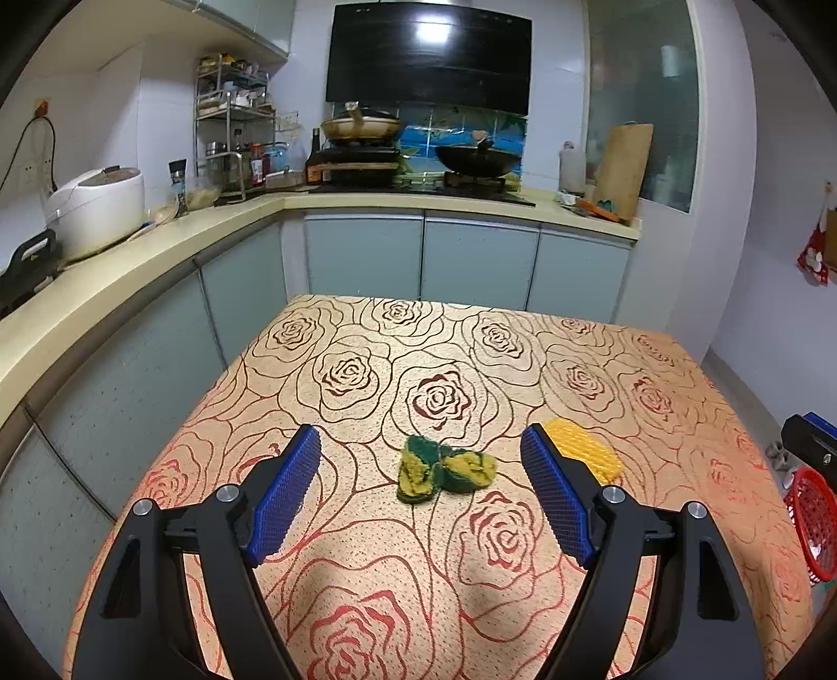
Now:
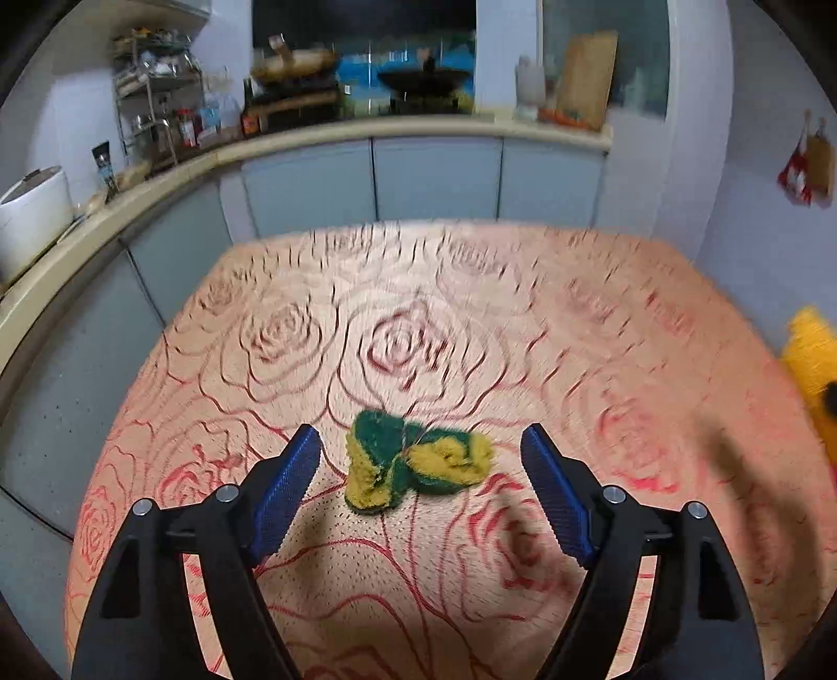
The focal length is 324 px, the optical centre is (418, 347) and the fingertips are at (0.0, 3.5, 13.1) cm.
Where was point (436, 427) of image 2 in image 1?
[461, 449]
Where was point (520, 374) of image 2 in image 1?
[521, 429]
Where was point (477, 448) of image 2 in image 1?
[486, 462]
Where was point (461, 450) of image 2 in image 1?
[478, 460]
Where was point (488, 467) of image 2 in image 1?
[490, 482]
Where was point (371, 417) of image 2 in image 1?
[418, 439]
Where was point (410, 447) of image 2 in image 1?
[445, 458]
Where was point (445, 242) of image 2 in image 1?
[479, 324]
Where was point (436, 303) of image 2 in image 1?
[467, 371]
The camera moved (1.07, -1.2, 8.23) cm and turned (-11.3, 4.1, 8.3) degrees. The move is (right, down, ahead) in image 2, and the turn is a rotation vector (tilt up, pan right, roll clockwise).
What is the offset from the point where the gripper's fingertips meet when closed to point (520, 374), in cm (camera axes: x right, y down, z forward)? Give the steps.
In image 1: (521, 429)
Lens distortion: too large to triangulate
Depth ≈ 19.9 cm
Right of the camera ≈ 6.6 cm
Down from the camera ≈ 1.7 cm
From the fingertips = (right, down, depth) - fingertips = (6.6, 1.7, 19.9) - (0.0, 3.5, 13.1) = (6.6, -1.8, 6.8) cm
Between the fingers? no
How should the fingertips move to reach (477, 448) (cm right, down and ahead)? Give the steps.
In image 1: (486, 462)
Lens distortion: too large to triangulate
Depth ≈ 14.2 cm
Right of the camera ≈ 2.7 cm
Down from the camera ≈ 4.6 cm
From the fingertips = (right, down, depth) - fingertips = (2.7, 4.6, 14.2) - (0.0, 3.5, 13.1) = (2.7, 1.1, 1.1) cm
Between the fingers? maybe
